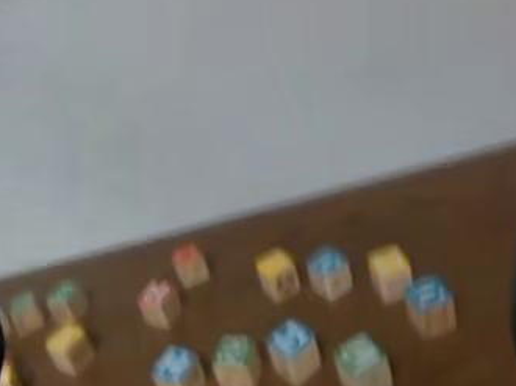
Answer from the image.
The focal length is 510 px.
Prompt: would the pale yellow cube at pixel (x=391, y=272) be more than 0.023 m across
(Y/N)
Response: Y

